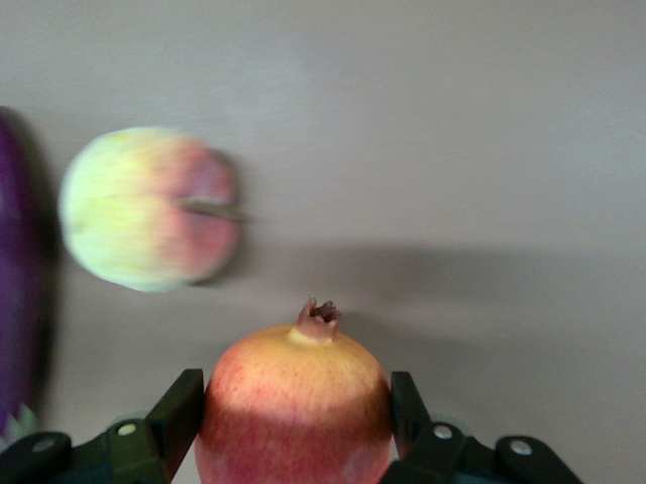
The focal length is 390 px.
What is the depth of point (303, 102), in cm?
22.5
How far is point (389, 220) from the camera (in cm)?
23.4
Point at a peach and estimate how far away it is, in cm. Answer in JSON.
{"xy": [148, 216], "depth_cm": 16.4}
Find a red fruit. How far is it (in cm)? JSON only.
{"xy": [297, 400], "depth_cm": 12.9}
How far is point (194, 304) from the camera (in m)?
0.24
